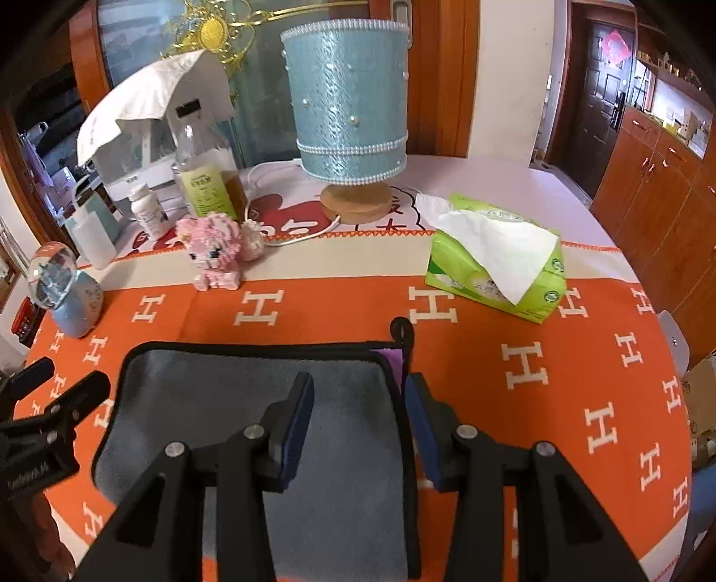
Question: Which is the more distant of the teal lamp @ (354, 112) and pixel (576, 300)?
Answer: pixel (576, 300)

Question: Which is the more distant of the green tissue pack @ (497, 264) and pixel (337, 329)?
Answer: pixel (337, 329)

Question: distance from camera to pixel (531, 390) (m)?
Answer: 0.200 m

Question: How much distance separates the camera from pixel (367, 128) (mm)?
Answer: 230 mm

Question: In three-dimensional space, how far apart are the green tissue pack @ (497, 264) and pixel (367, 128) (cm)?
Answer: 18.0 cm

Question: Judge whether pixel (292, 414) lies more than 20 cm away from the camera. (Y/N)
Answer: N

